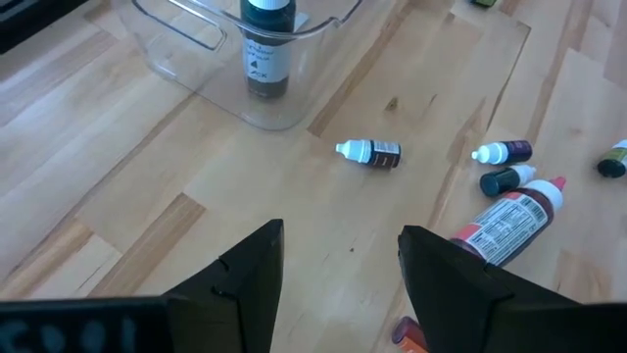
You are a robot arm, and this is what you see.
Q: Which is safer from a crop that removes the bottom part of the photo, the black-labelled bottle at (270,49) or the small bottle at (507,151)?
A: the black-labelled bottle
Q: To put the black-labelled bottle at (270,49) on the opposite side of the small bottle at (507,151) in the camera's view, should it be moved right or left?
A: right
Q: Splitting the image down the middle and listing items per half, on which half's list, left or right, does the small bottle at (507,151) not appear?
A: left
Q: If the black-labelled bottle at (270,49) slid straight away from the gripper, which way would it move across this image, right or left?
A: left
